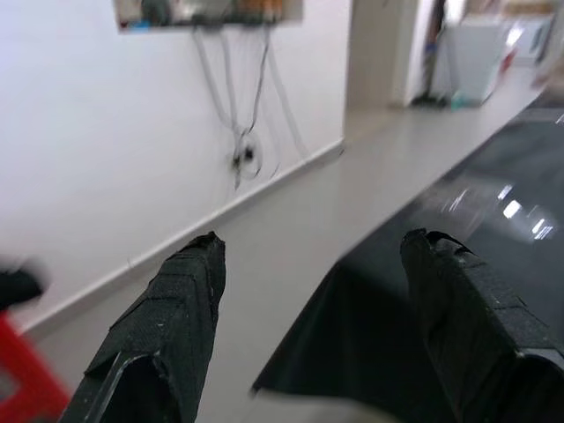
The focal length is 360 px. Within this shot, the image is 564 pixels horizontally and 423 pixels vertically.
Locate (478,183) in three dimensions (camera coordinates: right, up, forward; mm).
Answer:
(221, 28, 404)

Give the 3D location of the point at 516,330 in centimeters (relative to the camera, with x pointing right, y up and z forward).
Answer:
(4.0, -2.1, 6.1)

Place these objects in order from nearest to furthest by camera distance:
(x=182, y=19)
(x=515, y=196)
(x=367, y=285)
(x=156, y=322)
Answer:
(x=156, y=322) < (x=367, y=285) < (x=515, y=196) < (x=182, y=19)

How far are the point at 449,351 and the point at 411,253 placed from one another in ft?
0.094

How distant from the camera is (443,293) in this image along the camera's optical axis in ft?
0.259

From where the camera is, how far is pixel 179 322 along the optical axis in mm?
67

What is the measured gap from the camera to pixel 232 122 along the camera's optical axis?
1522 mm

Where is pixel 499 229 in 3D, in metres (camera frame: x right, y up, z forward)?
(0.194, -0.018, 0.322)

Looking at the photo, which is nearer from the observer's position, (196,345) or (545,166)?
(196,345)

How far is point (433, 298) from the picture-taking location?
84 millimetres

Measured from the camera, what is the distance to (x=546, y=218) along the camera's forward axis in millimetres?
336

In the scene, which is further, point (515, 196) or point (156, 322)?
point (515, 196)

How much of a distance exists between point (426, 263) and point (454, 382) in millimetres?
27

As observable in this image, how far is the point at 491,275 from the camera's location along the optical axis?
0.075 m

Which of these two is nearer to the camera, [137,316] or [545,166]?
[137,316]

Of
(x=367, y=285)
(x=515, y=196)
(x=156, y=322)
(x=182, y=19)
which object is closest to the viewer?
(x=156, y=322)

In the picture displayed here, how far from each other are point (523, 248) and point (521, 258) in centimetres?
1.6

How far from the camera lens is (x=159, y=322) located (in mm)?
65

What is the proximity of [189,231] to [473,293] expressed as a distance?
1.494 meters

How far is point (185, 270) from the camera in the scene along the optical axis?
0.080m

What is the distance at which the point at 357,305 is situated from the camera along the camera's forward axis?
10.49 inches

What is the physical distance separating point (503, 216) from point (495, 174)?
0.341 ft

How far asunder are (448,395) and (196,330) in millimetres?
56
